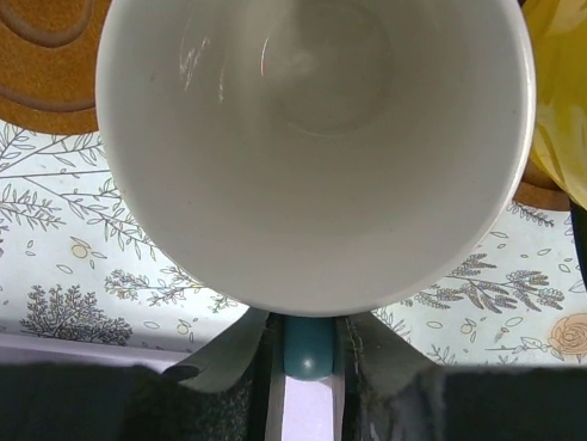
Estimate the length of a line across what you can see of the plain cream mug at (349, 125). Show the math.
Physical size ≈ 8.1 cm
Opposite edges: (99, 125), (532, 125)
Size in the image = 532 - 99 = 433 px
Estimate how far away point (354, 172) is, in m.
0.14
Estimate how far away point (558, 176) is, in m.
0.14
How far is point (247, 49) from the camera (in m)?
0.14
